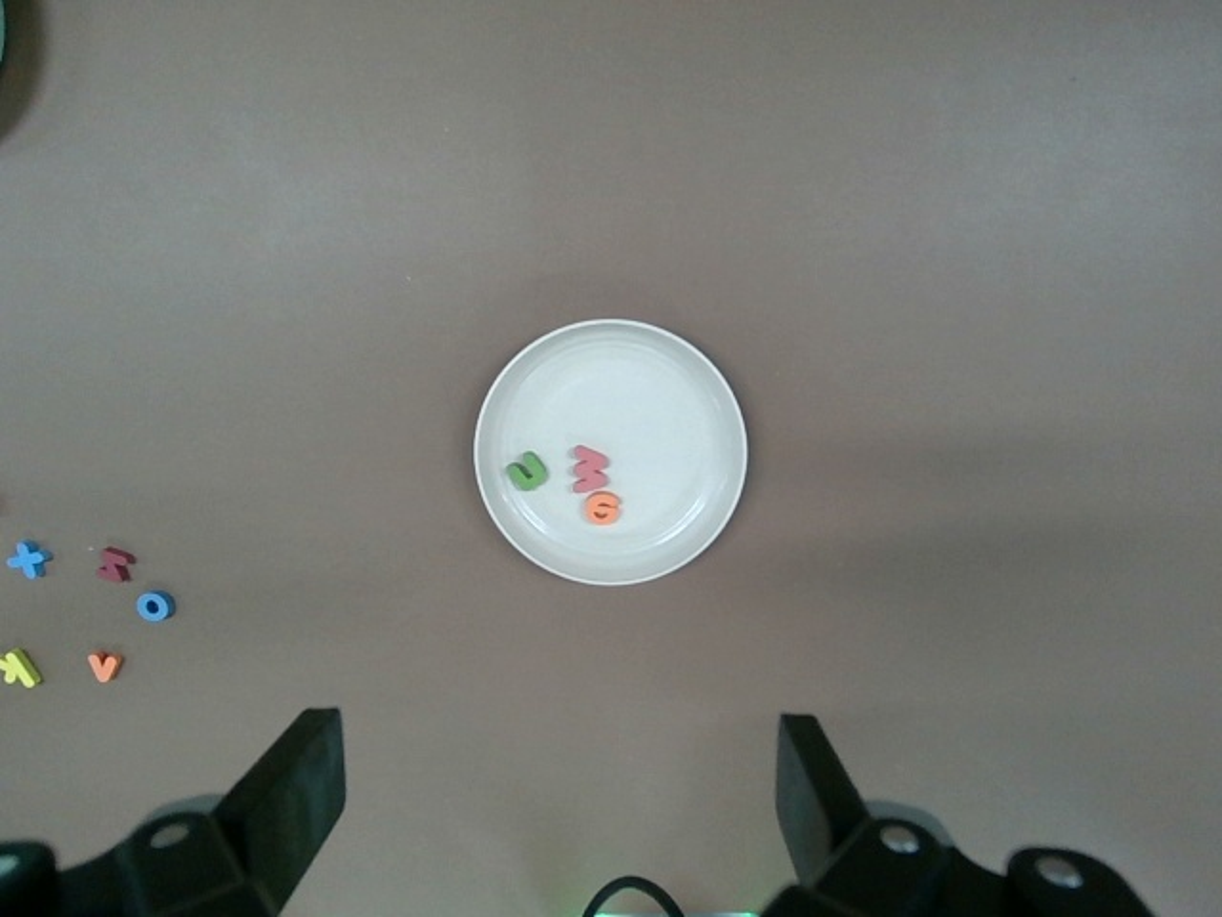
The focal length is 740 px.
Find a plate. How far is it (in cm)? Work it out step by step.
Location: (617, 392)
Opposite edges: (474, 451), (747, 451)
Size in the image = 747 - 474 = 273 px
Physical size ≈ 20.0 cm
Depth = focal length · physical size / size in the image = 740 · 20.0 / 273 = 54.2 cm
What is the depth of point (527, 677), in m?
0.607
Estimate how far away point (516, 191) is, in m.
0.523
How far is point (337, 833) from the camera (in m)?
0.647
